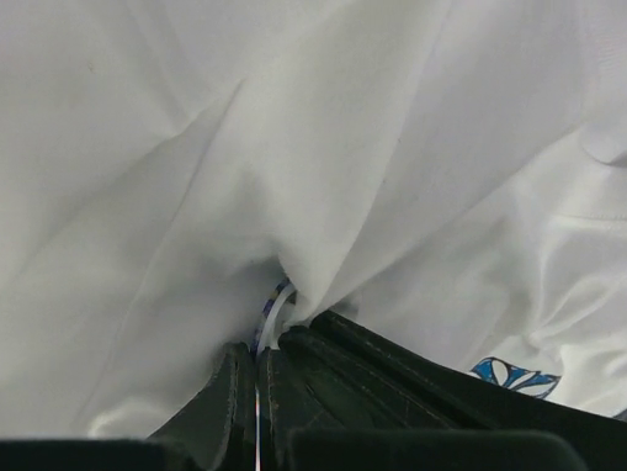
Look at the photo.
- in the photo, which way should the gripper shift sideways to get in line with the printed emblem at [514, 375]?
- Right.
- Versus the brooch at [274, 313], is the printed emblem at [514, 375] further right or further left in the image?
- Right.
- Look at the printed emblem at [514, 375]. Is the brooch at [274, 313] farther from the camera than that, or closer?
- Closer.
